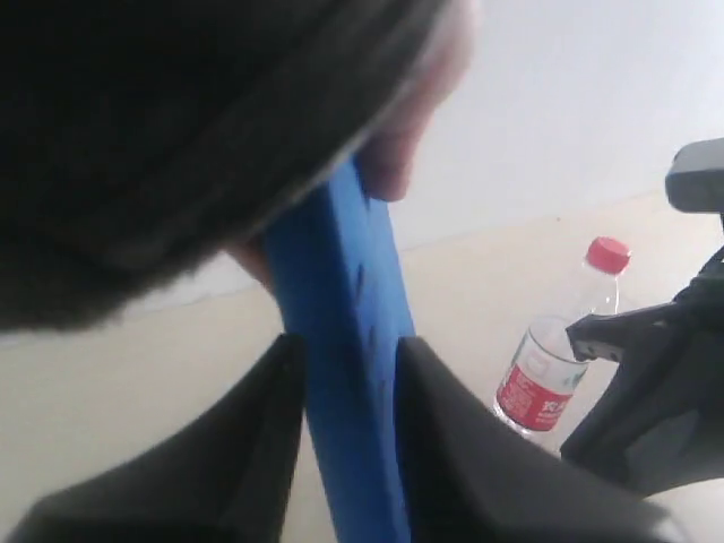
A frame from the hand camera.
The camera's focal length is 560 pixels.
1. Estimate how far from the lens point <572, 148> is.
34.8 inches
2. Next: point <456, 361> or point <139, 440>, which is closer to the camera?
Point <139, 440>
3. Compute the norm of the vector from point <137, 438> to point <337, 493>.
16.8 inches
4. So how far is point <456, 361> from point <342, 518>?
21.1 inches
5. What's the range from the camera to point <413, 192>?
29.8 inches
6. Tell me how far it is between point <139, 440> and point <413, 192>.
17.6 inches
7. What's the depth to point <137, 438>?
19.4 inches
